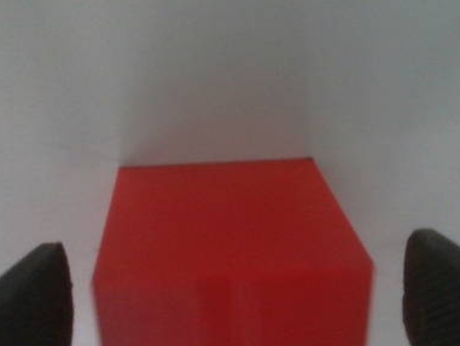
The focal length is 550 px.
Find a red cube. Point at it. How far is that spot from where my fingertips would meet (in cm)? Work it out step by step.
Where the fingertips would meet: at (248, 273), depth ≈ 11.9 cm
Red cube: at (234, 267), depth ≈ 10.6 cm
Ahead = object depth - fingertip depth = 10.6 - 11.9 = -1.3 cm
Right of the fingertips ≈ -0.3 cm
Down from the fingertips ≈ -0.4 cm
Straight-line distance = sqrt(ahead^2 + right^2 + down^2) = sqrt((-1.3)^2 + (-0.3)^2 + (-0.4)^2) = 1.4 cm
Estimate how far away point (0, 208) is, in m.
0.143
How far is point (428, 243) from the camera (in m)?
0.108
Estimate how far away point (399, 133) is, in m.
0.147
